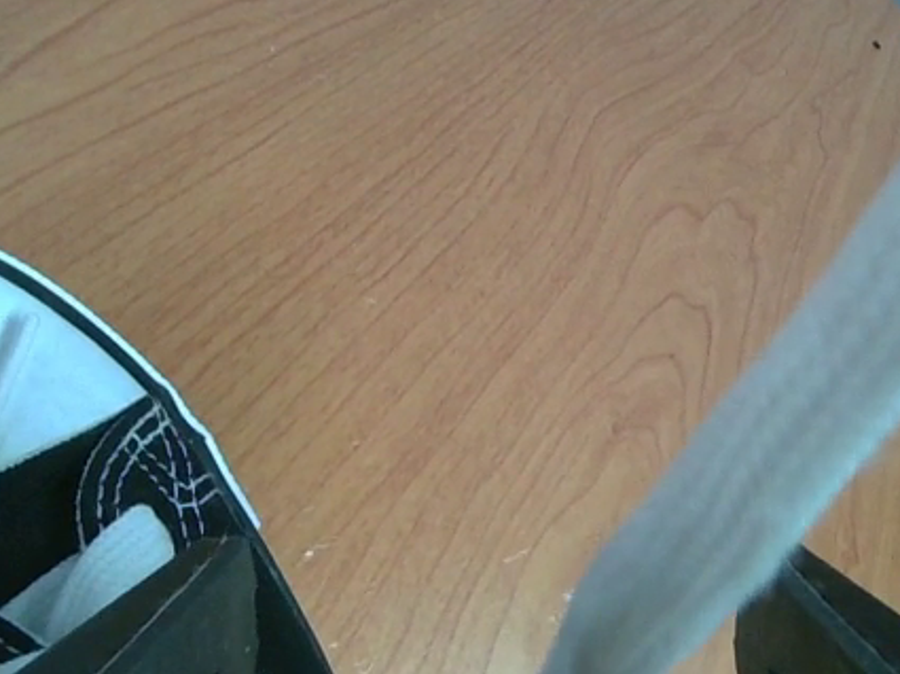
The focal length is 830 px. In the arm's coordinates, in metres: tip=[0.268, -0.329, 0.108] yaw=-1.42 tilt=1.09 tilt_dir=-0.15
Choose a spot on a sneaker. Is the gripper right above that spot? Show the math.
Sneaker: pixel (60, 607)
Where the gripper would land: (319, 665)
Error right in the image: about -0.043 m
Error up in the image: about 0.003 m
Image right, in the arm's axes = (cos(yaw), sin(yaw)) = (cos(-1.42), sin(-1.42)) = (0.150, -0.989)
Image up, in the arm's axes = (-sin(yaw), cos(yaw)) = (0.989, 0.150)
Move = error right * image right + error up * image up = -0.043 * (0.150, -0.989) + 0.003 * (0.989, 0.150) = (-0.003, 0.043) m
Goal = tip + move = (0.268, -0.329) + (-0.003, 0.043) = (0.265, -0.286) m
Length of the move = sqrt((-0.003)^2 + 0.043^2) = 0.043 m
Lined up (within 0.02 m)? 0.043 >= 0.02, so no
